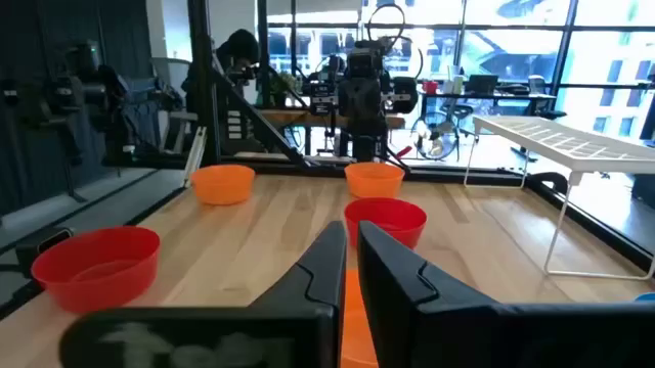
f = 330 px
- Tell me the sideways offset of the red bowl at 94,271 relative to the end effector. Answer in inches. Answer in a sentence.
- Measured left/right from the fingertips, the red bowl at 94,271 sits 11.4 inches left.
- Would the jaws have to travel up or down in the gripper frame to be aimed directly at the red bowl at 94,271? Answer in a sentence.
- In the gripper's own frame, pointing straight at the red bowl at 94,271 requires the gripper to move down.
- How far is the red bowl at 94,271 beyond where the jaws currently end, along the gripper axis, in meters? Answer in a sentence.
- The forward distance from the fingertips along the tool axis to the red bowl at 94,271 is 0.239 meters.
